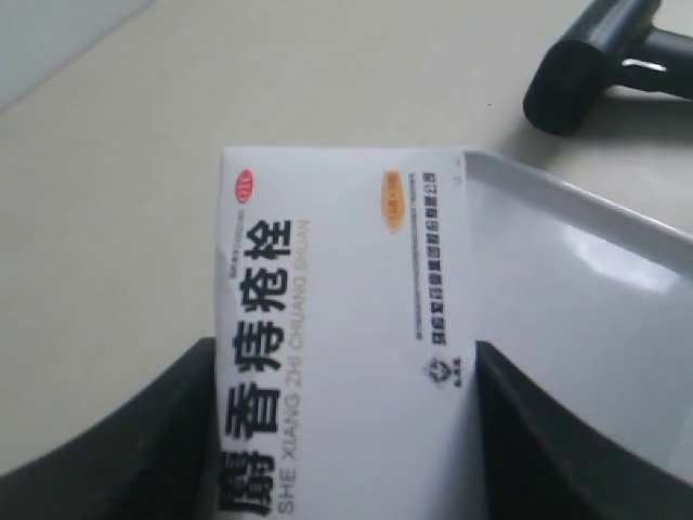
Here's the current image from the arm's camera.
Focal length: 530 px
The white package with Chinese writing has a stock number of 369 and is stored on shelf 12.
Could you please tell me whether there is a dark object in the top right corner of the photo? Yes, there is.
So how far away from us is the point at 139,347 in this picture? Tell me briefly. Roughly 29.8 cm from the viewpoint.
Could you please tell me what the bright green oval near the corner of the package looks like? The oval near the corner of the package is red, not green.
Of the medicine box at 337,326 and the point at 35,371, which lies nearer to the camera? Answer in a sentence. The medicine box at 337,326 is closer to the camera.
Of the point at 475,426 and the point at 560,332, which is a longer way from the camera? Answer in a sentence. The point at 560,332 is further.
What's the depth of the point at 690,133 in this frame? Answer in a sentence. It's roughly 34.3 cm from the lens.
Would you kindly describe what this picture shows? A white box printed with Chinese characters is held between two dark gripper fingers above a pale surface, with a smooth white object to the right and a dark cylindrical object at the top right.
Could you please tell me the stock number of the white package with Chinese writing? Its stock number is 369.
